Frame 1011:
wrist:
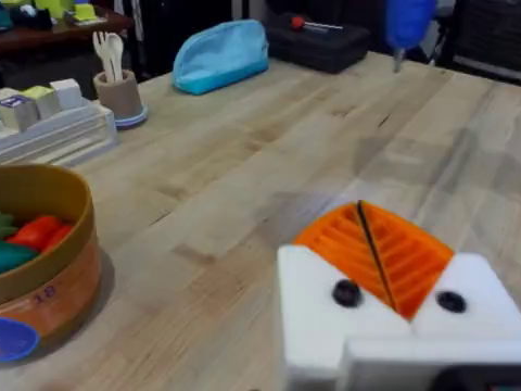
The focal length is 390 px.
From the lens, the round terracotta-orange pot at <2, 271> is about 25cm away.
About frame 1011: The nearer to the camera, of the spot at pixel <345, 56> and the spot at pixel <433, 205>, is the spot at pixel <433, 205>.
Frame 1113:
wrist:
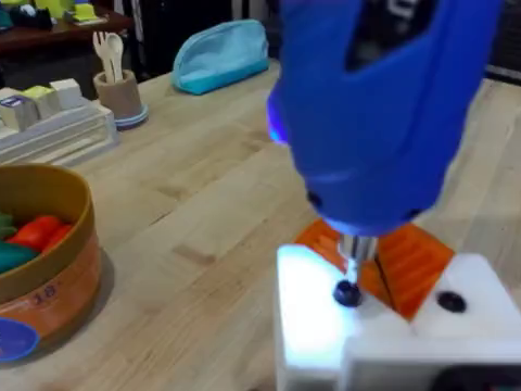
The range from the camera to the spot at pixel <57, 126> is 51cm.
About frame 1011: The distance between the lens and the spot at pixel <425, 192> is 50cm.
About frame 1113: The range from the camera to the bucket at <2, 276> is 24cm.
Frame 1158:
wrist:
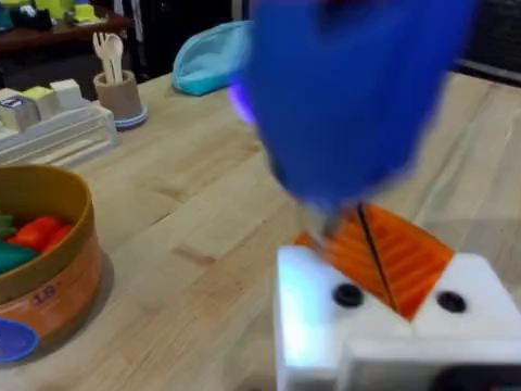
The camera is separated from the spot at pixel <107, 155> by 53cm.
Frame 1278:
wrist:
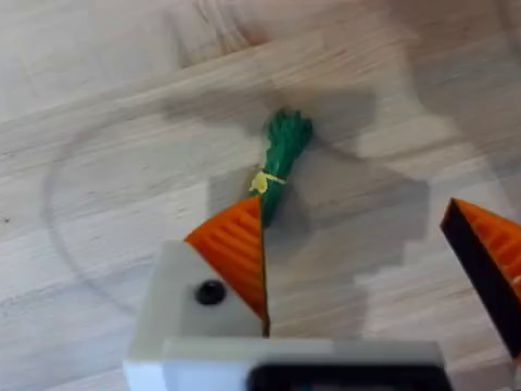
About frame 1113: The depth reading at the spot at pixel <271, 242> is 41cm.
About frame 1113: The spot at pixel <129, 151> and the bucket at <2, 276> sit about 33cm from each other.
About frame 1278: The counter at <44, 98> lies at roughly 32cm from the camera.
